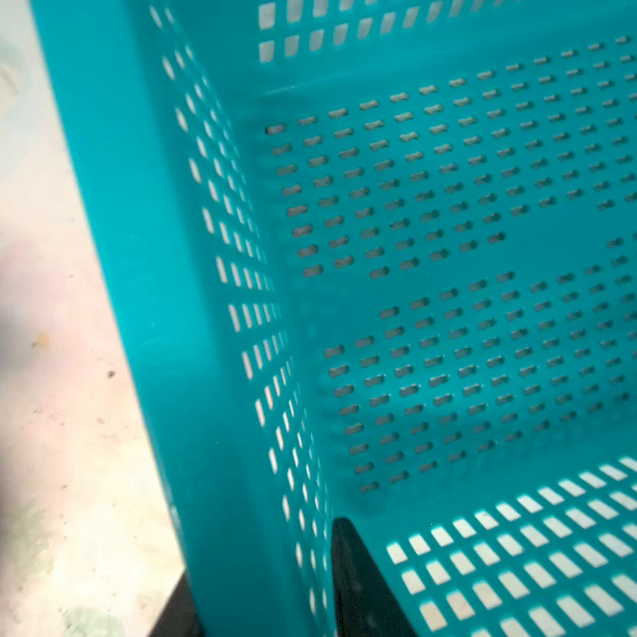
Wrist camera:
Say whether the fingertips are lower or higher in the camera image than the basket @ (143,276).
In the camera image, the fingertips appear lower than the basket @ (143,276).
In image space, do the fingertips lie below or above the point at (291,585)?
In the frame, the fingertips are above the point at (291,585).
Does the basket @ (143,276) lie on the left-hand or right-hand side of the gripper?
Left, that's it.
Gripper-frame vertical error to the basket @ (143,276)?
69 mm up relative to the gripper axis.
